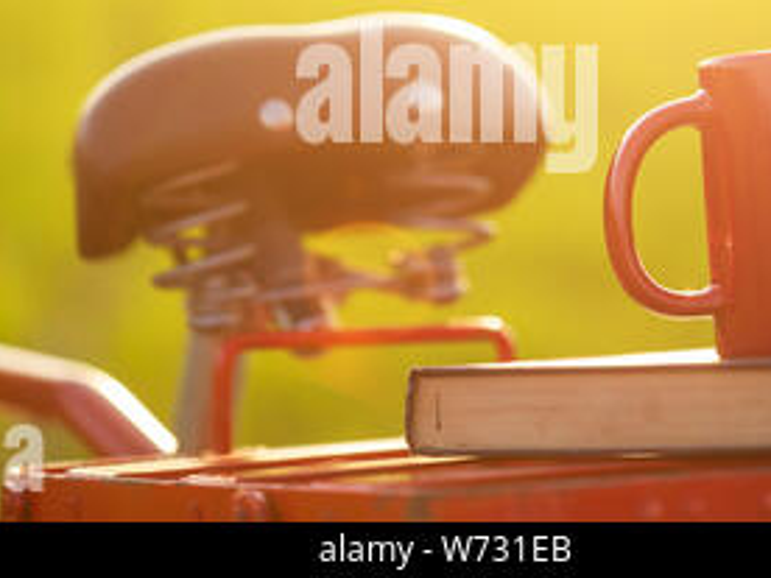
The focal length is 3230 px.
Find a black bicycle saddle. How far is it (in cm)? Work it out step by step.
Pixel: (314, 127)
Opposite edges: (79, 143), (537, 104)
Size in the image = sqrt((537 - 79)**2 + (143 - 104)**2) = 460 px
Actual size ~ 19.7 cm
Distance from the camera = focal length * actual size / size in the image = 3230 * 19.7 / 460 = 138.3 cm
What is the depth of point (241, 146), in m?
1.375
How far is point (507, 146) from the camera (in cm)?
142.6
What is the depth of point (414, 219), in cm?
144.2
